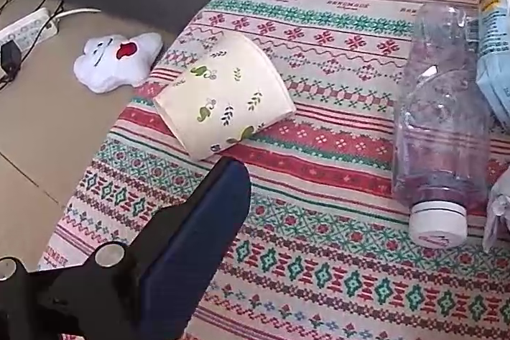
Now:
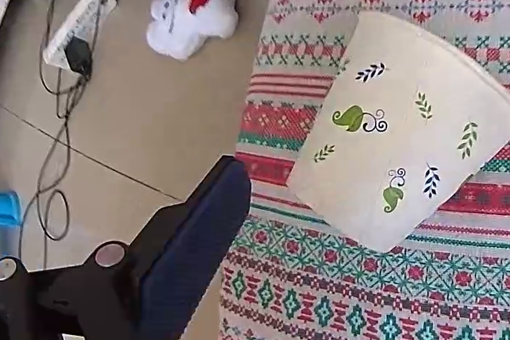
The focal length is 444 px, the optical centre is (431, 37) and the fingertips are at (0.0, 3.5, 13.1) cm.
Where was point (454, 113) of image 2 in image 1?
[251, 84]
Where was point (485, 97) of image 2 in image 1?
[270, 83]
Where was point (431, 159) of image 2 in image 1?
[230, 103]
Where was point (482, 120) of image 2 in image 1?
[265, 92]
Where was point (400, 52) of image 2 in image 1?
[236, 47]
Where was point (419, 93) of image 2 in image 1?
[237, 67]
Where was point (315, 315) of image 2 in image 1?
[132, 208]
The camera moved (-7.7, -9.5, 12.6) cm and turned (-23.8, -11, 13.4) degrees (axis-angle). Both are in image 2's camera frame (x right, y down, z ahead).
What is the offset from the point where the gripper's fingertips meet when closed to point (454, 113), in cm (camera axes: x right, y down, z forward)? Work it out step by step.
Match in image 1: (251, 84)
Lens distortion: noticeable, but triangulation still works here
Without the rotation = (251, 84) rotated by (23.8, 11, -13.4) degrees = (335, -71)
Parallax in y = -71 - 113 = -184 px
Pixels from centre = -71 - 37 = -108 px
Depth = (focal length * move down - pixels from centre * move ahead) / parallax = (444 * (-9.5) - (-108) * 12.6) / (-184) = (-4218 - (-1360.8)) / (-184) = -2857.2 / (-184) = 15.5 cm
Right of the camera = (x - centre x) * depth / focal length = (454 - 431) * 15.5 / 444 = 0.8 cm
Down from the camera = (y - centre y) * depth / focal length = (113 - 37) * 15.5 / 444 = 2.7 cm
Offset = (right, down, depth) - fingertips = (0.8, 2.7, 15.5) - (0.0, 3.5, 13.1) = (0.8, -0.8, 2.4) cm
Would closing now pinch that exact spot? no
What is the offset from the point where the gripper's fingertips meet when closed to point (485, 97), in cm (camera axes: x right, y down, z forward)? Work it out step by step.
Match in image 1: (270, 83)
Lens distortion: small
Without the rotation = (270, 83) rotated by (23.8, 11, -13.4) degrees = (351, -76)
Parallax in y = -76 - 97 = -173 px
Pixels from centre = -76 - 37 = -113 px
Depth = (focal length * move down - pixels from centre * move ahead) / parallax = (444 * (-9.5) - (-113) * 12.6) / (-173) = (-4218 - (-1423.8)) / (-173) = -2794.2 / (-173) = 16.2 cm
Right of the camera = (x - centre x) * depth / focal length = (485 - 431) * 16.2 / 444 = 2.0 cm
Down from the camera = (y - centre y) * depth / focal length = (97 - 37) * 16.2 / 444 = 2.2 cm
Offset = (right, down, depth) - fingertips = (2.0, 2.2, 16.2) - (0.0, 3.5, 13.1) = (2.0, -1.3, 3.1) cm
Would closing now pinch that exact spot? no
